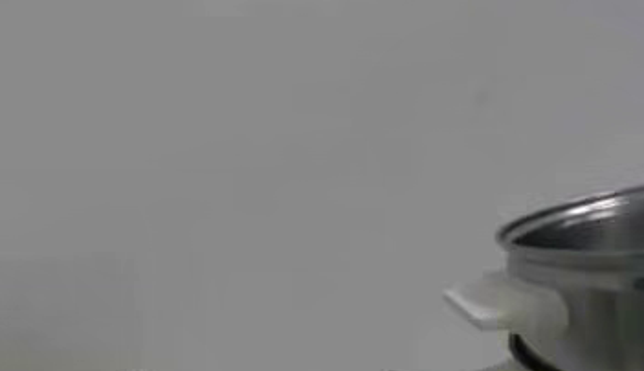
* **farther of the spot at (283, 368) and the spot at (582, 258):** spot at (283, 368)
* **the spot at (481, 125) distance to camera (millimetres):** 679
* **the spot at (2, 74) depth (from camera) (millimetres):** 671
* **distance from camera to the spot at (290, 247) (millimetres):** 681
